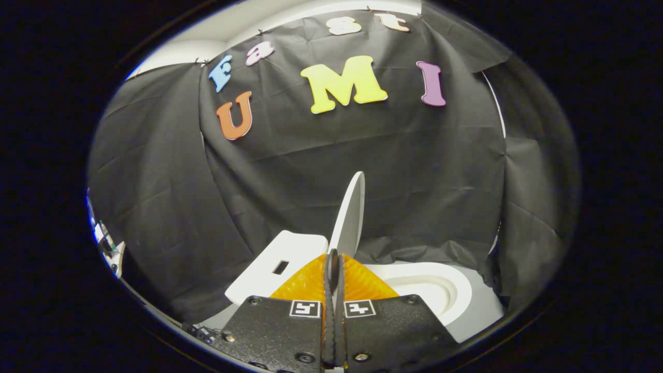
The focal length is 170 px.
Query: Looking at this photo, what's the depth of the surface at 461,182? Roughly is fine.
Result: Around 0.76 meters.
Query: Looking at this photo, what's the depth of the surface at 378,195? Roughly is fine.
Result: Around 0.94 meters.
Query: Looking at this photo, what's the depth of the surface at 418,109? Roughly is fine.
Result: Around 0.68 meters.
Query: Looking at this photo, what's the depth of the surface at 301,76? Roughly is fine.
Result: Around 0.70 meters.
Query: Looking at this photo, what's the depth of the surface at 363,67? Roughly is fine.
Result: Around 0.61 meters.
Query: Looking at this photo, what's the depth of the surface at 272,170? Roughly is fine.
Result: Around 1.00 meters.
